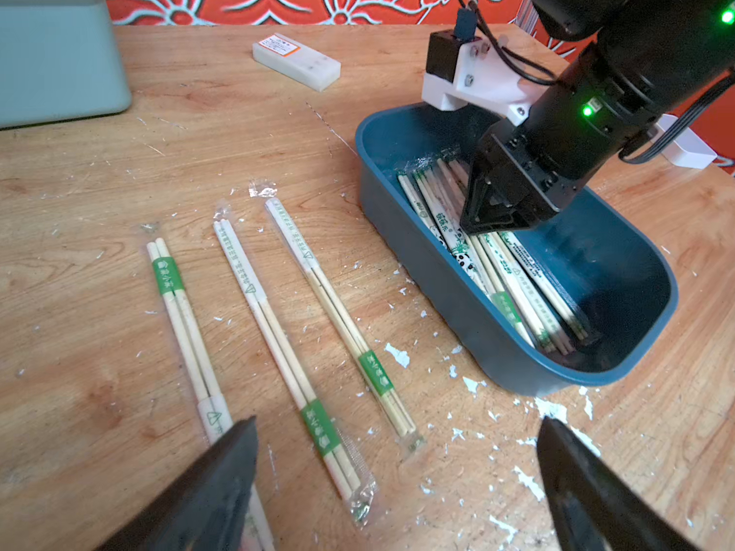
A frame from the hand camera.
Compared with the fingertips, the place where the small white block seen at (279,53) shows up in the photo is higher.
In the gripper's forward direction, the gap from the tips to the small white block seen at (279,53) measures 39 centimeters.
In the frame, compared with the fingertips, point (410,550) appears lower.
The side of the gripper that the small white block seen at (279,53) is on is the left.
